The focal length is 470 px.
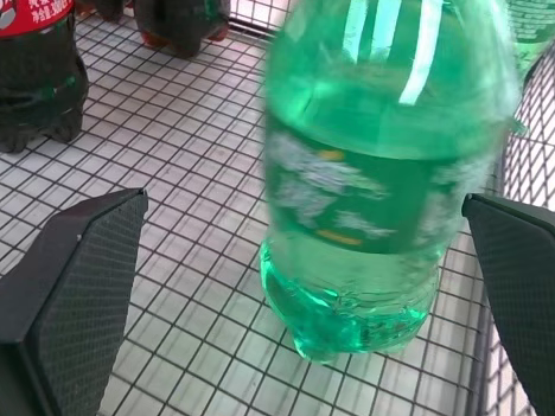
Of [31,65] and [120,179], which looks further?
[120,179]

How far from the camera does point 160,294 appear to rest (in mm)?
187

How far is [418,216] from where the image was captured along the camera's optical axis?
11.0 centimetres

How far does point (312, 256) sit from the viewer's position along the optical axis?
0.134 metres

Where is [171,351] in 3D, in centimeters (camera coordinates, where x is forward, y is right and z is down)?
(17.1, -3.9, 5.2)

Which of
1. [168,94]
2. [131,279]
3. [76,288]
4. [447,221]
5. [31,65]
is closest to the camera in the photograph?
[76,288]

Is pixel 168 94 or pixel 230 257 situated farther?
pixel 168 94

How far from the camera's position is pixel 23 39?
18.1 cm

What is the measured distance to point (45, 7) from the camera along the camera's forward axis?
0.179 metres

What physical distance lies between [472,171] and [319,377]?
0.100m

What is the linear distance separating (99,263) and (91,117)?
0.658ft

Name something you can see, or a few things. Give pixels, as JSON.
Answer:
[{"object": "bottle", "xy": [390, 135]}]

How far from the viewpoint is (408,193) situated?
0.344ft

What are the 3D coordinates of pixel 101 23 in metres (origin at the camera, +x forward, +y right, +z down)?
(0.313, -0.122, -0.129)

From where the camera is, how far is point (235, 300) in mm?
189

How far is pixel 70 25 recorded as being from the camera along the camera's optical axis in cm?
20.0

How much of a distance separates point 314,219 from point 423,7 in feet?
0.178

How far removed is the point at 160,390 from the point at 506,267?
0.401 feet
